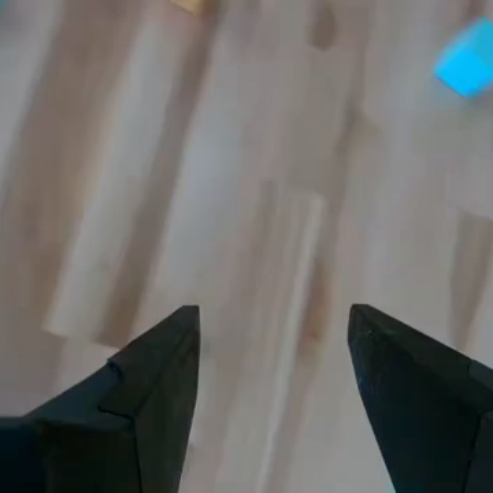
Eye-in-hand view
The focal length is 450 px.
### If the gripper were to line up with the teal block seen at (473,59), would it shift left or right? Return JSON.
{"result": "right"}

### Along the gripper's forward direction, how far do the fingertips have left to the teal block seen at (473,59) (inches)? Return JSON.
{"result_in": 8.1}

